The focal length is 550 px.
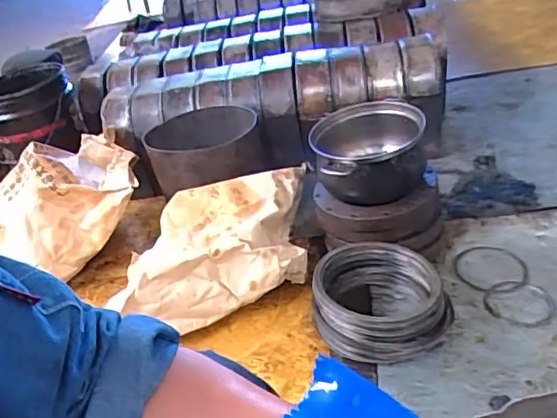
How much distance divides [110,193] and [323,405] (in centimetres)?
105.4

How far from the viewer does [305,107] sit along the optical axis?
152.8 centimetres

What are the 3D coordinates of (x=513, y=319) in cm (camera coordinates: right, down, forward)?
(40.6, 19.1, 98.0)

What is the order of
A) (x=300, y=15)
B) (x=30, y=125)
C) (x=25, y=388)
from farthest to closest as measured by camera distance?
(x=300, y=15)
(x=30, y=125)
(x=25, y=388)

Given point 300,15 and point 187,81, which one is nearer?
point 187,81

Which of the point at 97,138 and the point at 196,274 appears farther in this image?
the point at 97,138

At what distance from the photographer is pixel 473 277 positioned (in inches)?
41.94

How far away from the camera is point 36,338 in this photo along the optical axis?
0.289m

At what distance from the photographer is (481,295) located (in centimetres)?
102.2

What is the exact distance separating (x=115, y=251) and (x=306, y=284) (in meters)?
0.557

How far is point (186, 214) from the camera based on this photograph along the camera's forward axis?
1.147m

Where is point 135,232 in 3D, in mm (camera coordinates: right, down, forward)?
(-391, 64, 1474)

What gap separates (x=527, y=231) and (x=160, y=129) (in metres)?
0.851

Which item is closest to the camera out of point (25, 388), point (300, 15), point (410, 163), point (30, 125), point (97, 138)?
point (25, 388)

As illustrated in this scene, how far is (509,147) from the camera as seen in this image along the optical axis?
1.453 meters

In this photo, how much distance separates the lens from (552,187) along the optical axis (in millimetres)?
1336

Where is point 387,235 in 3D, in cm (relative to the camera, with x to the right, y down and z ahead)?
(20.2, 4.9, 103.3)

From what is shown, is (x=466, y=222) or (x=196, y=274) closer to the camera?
(x=196, y=274)

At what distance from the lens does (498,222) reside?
1169 millimetres

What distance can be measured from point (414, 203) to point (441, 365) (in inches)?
11.06

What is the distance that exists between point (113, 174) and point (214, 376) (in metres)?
1.051

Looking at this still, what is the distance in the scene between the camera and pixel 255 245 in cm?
104.1

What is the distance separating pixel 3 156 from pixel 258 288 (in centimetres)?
116.5
